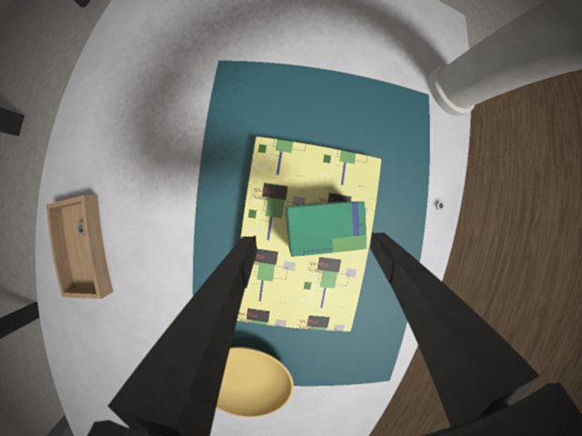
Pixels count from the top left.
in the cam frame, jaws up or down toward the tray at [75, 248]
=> Down.
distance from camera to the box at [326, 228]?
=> 23.7 cm.
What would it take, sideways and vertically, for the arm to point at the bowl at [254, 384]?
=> 7.4 cm left, 28.8 cm down.
